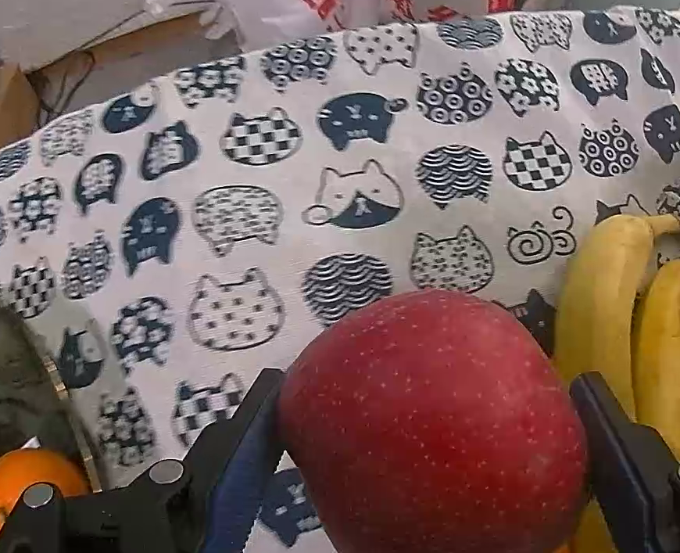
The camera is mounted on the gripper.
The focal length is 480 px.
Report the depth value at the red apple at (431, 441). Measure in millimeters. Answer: Depth: 78 mm.
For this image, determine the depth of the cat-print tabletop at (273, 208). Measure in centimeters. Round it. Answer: 23 cm from the camera.
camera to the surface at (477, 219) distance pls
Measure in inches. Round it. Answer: It's about 9 in away.
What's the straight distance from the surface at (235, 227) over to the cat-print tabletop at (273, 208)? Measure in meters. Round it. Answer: 0.02 m or so.
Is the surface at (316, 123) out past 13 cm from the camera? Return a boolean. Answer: True
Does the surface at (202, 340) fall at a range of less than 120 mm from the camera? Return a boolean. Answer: False
